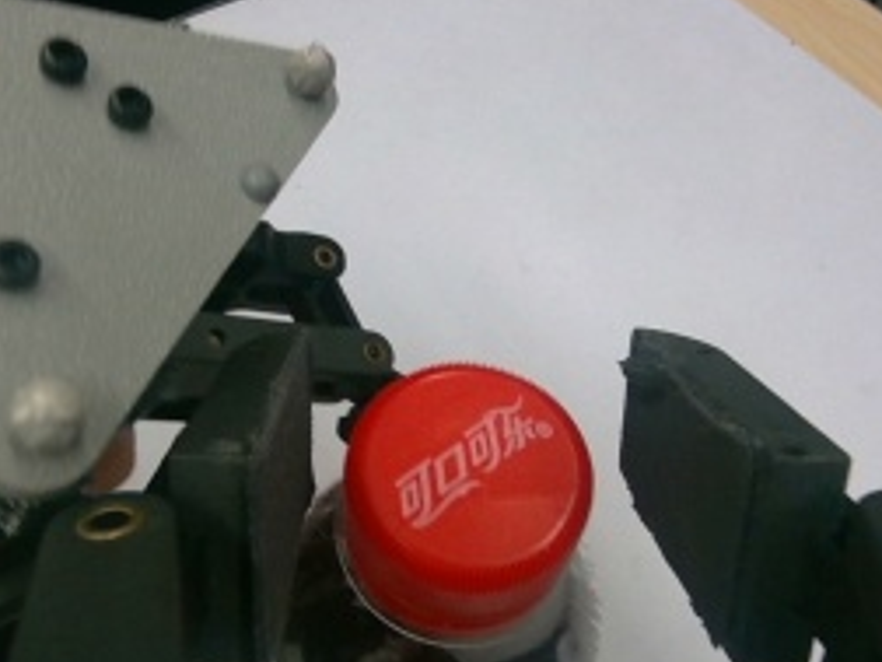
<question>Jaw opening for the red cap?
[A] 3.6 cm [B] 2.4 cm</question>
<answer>B</answer>
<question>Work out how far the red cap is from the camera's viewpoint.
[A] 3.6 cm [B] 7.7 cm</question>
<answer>B</answer>
